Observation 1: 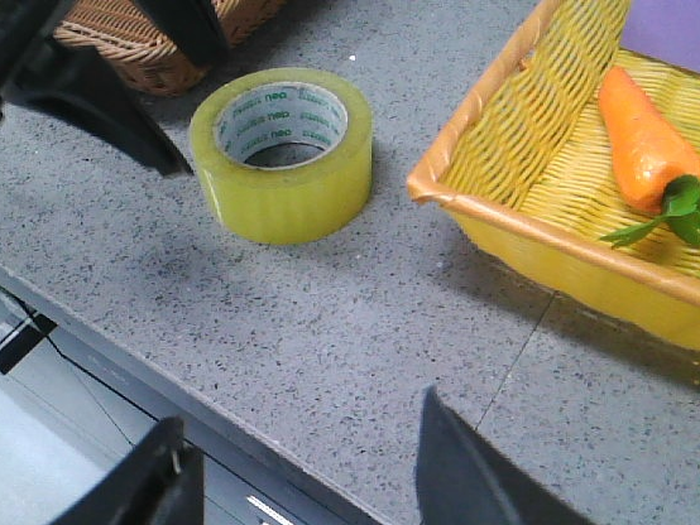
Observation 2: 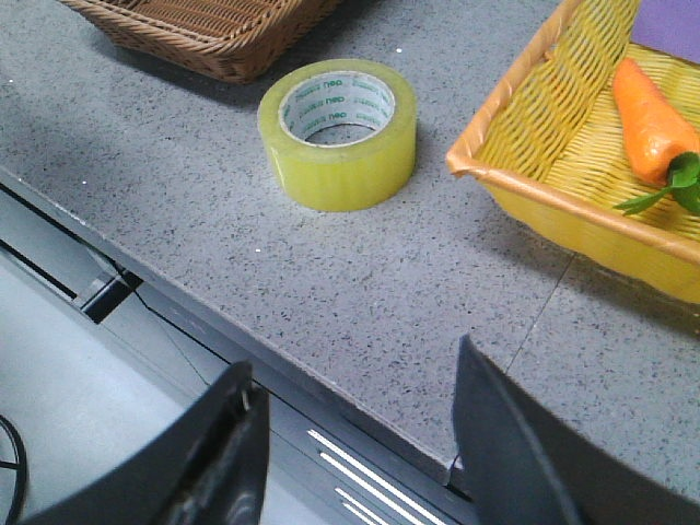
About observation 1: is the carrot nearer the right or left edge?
right
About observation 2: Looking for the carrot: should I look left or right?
right
